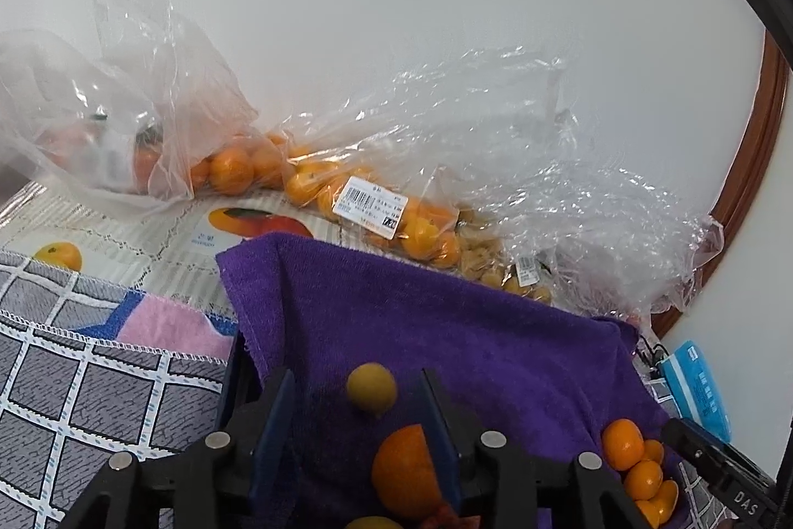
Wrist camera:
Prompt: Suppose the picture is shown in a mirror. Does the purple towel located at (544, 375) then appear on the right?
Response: No.

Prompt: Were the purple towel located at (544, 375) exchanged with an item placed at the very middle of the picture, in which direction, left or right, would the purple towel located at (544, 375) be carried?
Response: Left.

